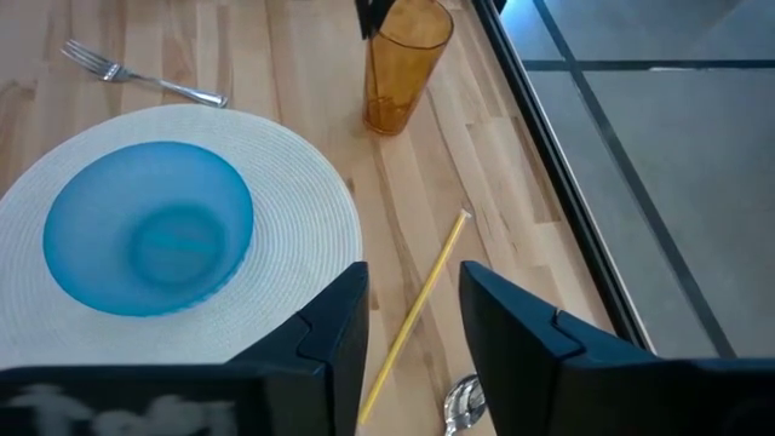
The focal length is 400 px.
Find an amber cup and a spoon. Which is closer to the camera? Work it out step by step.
Amber cup: at (389, 101), depth: about 44.1 cm
Spoon: at (464, 401), depth: about 39.9 cm
Depths: 39.9 < 44.1
Closer: spoon
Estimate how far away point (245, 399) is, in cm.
3.4
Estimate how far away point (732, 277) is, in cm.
160.3
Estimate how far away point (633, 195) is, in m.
1.693
